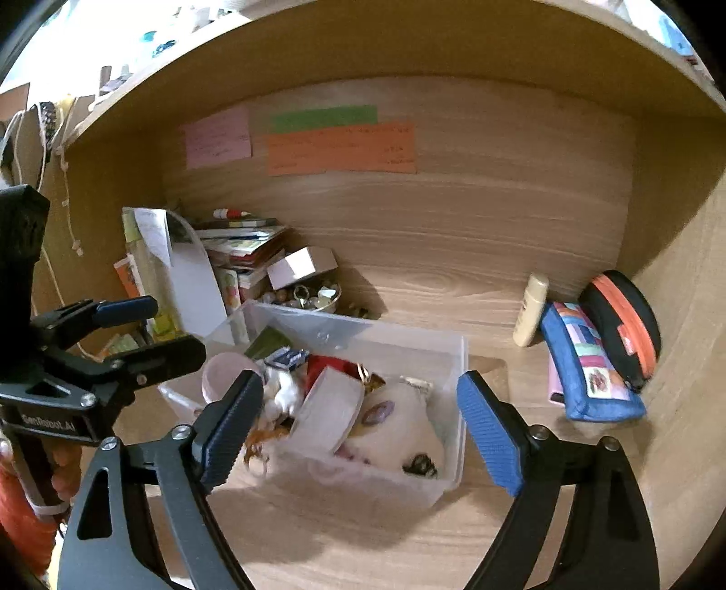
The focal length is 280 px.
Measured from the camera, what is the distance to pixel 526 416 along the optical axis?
9.78 inches

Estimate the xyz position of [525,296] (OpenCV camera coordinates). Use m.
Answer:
(0.220, -0.008, 0.323)

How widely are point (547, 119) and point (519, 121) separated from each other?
0.041 meters

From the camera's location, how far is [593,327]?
10.32 inches

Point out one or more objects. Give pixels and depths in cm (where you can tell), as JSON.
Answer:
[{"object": "pale eraser", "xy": [416, 385]}, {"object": "cream bottle", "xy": [529, 313], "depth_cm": 31.5}, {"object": "clear plastic bin", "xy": [409, 340]}, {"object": "blue pencil case", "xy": [586, 363], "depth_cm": 21.8}, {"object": "blue staple box", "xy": [287, 358], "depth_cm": 24.9}]

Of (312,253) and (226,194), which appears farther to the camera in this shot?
(226,194)

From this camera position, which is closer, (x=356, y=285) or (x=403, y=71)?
(x=403, y=71)

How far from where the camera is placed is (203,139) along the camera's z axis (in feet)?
1.176

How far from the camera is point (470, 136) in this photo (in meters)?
0.276

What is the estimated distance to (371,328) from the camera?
0.962 ft

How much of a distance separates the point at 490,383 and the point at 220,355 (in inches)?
11.76

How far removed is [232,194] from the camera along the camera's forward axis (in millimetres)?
400

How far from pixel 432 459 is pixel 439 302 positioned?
26.5 centimetres

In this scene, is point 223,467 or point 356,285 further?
point 356,285

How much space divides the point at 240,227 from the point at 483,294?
1.191ft

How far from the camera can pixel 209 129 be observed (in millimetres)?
348

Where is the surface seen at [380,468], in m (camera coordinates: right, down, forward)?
(0.015, 0.114, 0.168)

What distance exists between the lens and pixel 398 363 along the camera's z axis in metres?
0.311
